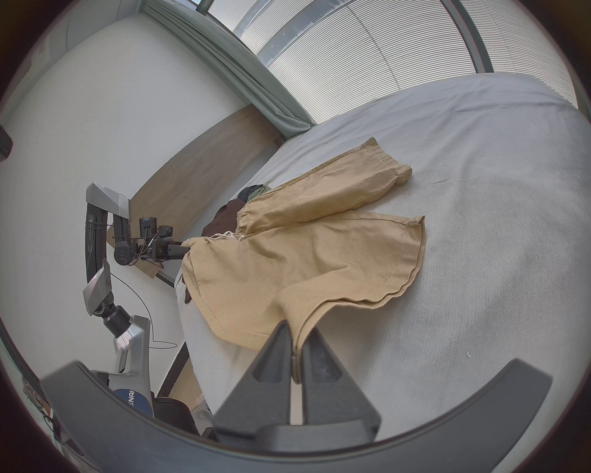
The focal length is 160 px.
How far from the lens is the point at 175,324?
0.857 meters

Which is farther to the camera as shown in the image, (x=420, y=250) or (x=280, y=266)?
(x=280, y=266)

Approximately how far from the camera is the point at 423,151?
0.226 m

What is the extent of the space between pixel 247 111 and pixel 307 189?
1271 millimetres

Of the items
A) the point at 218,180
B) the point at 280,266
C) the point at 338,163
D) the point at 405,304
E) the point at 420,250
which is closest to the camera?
the point at 405,304

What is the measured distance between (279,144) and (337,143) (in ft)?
3.179

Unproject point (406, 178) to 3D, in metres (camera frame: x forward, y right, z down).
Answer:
(0.201, 0.169, -0.087)

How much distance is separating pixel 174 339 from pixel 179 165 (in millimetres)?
1185

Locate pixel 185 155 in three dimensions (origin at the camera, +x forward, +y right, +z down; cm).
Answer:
(84.2, -71.1, -53.3)

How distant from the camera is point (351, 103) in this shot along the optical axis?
0.912 m

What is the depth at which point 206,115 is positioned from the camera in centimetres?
91.5

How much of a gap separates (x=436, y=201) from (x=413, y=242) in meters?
0.072

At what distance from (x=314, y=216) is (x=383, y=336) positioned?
0.721 feet

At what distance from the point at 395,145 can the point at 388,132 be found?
9.7cm

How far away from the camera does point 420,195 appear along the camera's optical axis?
0.602 ft

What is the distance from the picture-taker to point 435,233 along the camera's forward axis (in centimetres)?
14.2

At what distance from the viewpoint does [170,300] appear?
85.2 cm

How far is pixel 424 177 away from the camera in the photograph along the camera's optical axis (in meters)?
0.193

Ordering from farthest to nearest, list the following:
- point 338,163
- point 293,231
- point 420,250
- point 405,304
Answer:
1. point 338,163
2. point 293,231
3. point 420,250
4. point 405,304

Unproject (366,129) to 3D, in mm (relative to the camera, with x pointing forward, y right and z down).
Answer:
(450, 246, -365)

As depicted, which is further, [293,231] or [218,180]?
[218,180]

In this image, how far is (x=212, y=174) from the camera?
0.961 m
